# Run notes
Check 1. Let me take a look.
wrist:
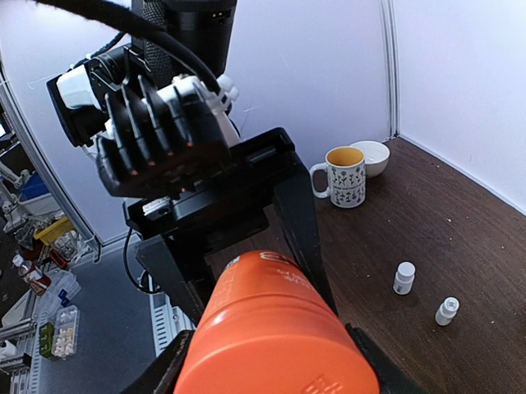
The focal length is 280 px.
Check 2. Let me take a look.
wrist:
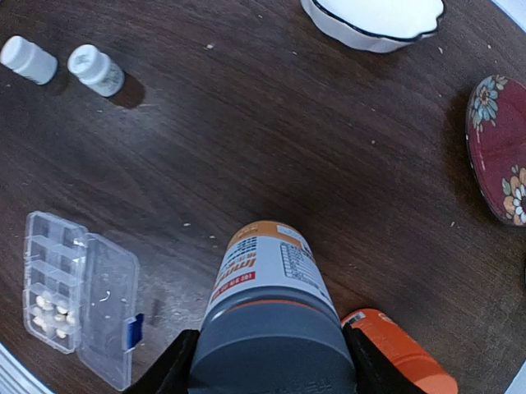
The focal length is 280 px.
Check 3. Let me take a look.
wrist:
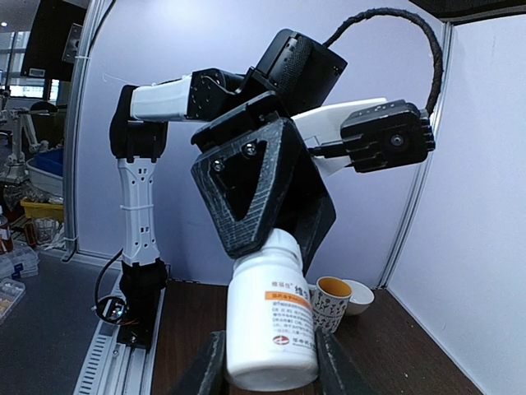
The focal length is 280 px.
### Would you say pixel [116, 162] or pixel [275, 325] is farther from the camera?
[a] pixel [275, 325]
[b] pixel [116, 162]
[b]

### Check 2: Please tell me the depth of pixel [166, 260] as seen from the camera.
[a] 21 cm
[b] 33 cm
[a]

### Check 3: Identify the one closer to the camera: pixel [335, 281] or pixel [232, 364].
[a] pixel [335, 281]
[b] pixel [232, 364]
[b]

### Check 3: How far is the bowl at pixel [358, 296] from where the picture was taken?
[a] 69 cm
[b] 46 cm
[a]

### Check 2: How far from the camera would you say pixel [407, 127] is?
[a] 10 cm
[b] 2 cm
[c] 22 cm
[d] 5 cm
[c]

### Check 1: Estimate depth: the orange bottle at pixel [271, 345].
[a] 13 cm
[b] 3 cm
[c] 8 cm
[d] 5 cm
[d]

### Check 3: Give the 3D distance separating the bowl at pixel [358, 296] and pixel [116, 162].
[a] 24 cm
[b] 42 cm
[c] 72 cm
[c]

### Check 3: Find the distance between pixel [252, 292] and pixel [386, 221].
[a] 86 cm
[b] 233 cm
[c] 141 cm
[a]

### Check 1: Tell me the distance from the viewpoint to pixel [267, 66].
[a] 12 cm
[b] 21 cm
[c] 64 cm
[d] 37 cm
[c]

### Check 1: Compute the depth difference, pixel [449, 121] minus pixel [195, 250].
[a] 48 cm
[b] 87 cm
[a]

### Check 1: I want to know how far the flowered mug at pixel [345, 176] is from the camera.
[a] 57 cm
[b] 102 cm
[a]

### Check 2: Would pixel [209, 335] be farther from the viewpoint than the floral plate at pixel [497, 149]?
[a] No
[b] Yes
[a]

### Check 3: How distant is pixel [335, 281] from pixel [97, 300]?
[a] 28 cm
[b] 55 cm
[b]

